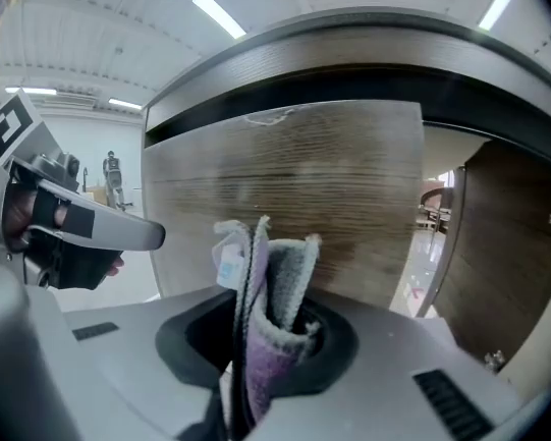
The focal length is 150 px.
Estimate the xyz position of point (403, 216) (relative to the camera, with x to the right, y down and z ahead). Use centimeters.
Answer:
(9.5, -0.1, 9.7)

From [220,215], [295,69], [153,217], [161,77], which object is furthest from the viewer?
[161,77]

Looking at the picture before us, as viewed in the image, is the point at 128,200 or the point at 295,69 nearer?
the point at 295,69

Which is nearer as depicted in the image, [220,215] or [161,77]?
[220,215]

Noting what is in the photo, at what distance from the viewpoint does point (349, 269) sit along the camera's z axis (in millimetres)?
121

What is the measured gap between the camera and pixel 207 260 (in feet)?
0.601

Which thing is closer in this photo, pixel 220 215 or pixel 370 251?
pixel 370 251

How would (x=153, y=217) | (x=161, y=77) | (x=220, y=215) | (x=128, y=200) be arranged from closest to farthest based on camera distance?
(x=220, y=215) < (x=153, y=217) < (x=161, y=77) < (x=128, y=200)

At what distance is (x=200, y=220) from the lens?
173 millimetres

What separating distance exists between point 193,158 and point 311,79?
0.149m

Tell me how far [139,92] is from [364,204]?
15.299 feet

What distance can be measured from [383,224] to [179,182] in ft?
0.731

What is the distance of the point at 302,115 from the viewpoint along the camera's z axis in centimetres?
10.6

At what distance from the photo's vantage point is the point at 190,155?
158mm

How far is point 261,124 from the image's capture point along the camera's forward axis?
0.395 feet

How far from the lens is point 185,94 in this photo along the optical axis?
0.145m

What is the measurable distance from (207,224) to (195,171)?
0.065 m

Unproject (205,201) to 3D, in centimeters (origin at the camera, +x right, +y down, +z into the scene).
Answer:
(-8.0, -2.1, 16.3)

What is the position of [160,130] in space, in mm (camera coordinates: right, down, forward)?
(-188, -146, 189)

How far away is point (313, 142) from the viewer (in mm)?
109

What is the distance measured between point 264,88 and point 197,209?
151mm

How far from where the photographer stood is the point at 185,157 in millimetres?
162

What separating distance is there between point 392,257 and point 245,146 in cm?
15.6
